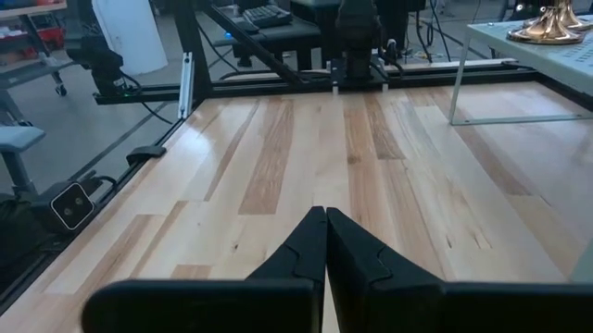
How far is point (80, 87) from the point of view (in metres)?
3.34

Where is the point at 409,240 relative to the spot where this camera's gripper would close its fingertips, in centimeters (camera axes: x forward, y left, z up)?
(19.4, -10.2, -5.4)

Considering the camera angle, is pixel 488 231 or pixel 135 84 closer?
pixel 488 231

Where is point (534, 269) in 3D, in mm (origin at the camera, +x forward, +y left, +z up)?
(263, -209, -90)

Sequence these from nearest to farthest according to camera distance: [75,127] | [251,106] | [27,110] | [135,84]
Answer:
1. [251,106]
2. [135,84]
3. [75,127]
4. [27,110]

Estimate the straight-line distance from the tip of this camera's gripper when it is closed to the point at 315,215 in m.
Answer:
0.01

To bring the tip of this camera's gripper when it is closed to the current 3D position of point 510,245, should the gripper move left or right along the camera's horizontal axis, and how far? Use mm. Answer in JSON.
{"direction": "right", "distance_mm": 194}

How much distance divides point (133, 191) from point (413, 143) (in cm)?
41.2

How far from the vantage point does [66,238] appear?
0.34 m

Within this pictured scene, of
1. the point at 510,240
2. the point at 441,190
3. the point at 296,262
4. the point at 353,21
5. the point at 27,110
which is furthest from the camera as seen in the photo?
the point at 27,110

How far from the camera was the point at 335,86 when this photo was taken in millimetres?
652

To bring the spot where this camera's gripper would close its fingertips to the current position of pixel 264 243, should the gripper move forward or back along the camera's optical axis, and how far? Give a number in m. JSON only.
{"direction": "forward", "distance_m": 0.207}

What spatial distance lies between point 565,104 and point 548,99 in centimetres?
3.0

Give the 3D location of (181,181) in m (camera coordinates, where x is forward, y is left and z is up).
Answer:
(0.427, 0.165, -0.019)

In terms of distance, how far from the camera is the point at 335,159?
1.448 feet

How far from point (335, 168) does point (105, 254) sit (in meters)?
0.29

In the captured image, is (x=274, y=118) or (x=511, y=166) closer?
(x=511, y=166)

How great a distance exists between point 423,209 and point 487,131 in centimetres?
23.0

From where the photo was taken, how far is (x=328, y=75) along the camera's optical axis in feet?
2.32

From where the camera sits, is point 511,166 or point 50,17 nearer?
point 511,166

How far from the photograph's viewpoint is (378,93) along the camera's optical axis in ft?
2.11

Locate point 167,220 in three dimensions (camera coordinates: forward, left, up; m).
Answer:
(0.359, 0.156, -0.063)

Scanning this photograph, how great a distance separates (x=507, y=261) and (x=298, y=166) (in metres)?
0.26

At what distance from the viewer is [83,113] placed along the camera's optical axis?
2713 mm

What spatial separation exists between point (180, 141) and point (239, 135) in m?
0.11

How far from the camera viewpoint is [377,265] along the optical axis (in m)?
0.06

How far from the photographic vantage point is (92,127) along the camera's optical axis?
2.45m
